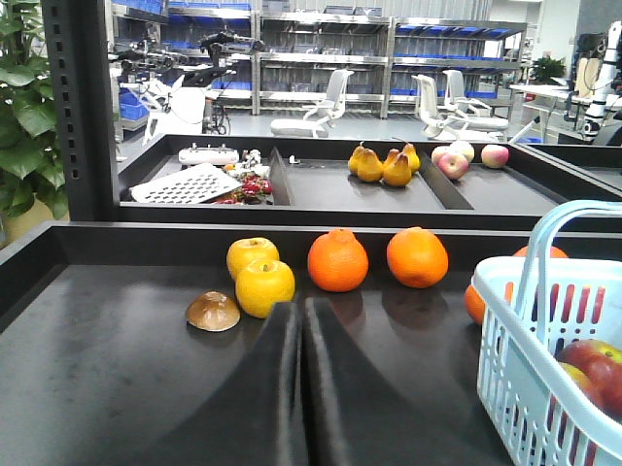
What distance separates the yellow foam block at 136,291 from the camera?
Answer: No yellow foam block in view, so I can't say.
